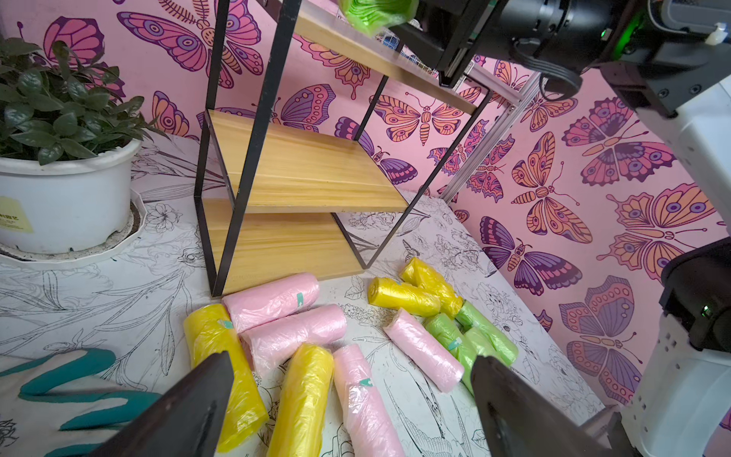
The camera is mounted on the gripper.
Input: depth from camera for the labelled yellow roll located at (394, 296)
Round it.
Output: 48 centimeters.
Input: Measure the gap from the fingertips to the pink roll located at (404, 330). Round it.
Output: 37 centimeters.
Input: What's the lateral misalignment of the labelled yellow roll located at (394, 296) relative to the jaws? Round it.
Output: 8 centimeters right.
